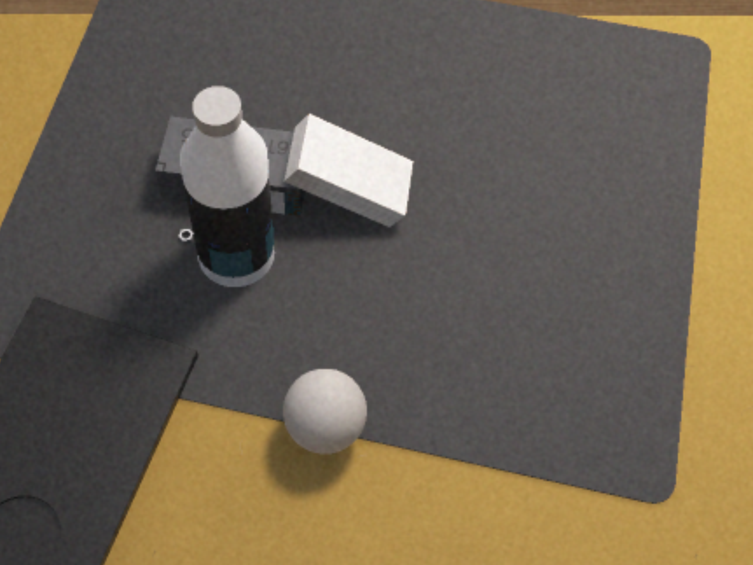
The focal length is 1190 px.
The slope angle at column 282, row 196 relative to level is 90°.
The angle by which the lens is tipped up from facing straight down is 28°.
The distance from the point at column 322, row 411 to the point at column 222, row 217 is 15 cm.
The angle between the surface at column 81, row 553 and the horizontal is 0°.
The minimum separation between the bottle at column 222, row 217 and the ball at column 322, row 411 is 10 cm.
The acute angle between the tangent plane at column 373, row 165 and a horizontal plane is 29°.
